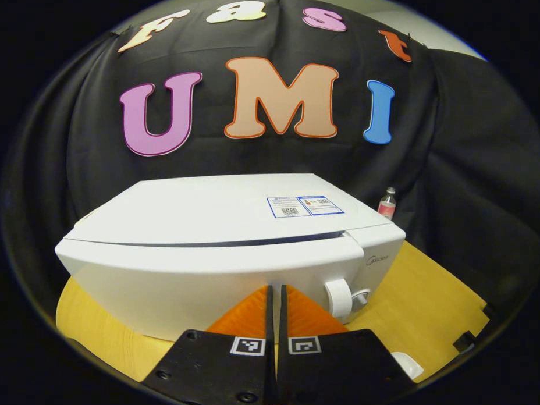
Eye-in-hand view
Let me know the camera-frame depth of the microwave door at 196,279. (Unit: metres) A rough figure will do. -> The estimated depth of the microwave door at 196,279 from the camera is 0.12 m.
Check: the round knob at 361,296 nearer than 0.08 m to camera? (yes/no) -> no
